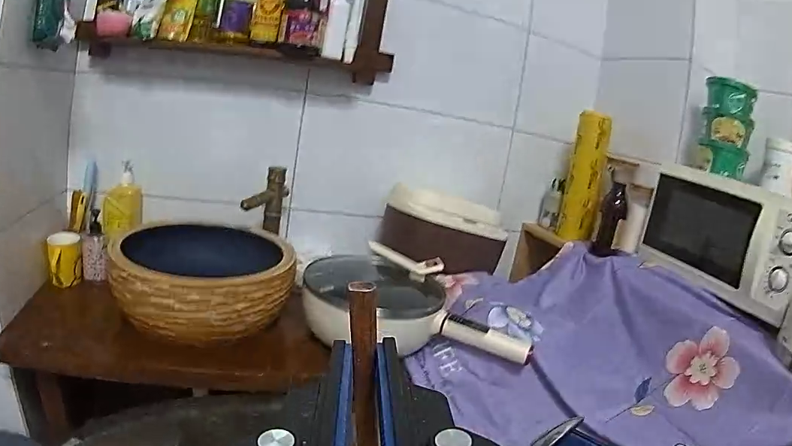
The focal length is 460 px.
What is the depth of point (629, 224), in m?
1.031
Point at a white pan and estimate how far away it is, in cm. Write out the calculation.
Pixel: (411, 302)
Edge pixels: (411, 352), (424, 263)
Span in pixels = √((424 − 411)² + (352 − 263)²) = 90 px
True span ≈ 17.8 cm
Depth = focal length × true span ÷ span in pixels = 460 × 17.8 ÷ 90 = 91.0 cm
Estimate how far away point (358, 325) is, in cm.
11.6
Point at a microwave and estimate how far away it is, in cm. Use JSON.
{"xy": [745, 241], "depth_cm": 70.3}
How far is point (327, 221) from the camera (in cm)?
119.8
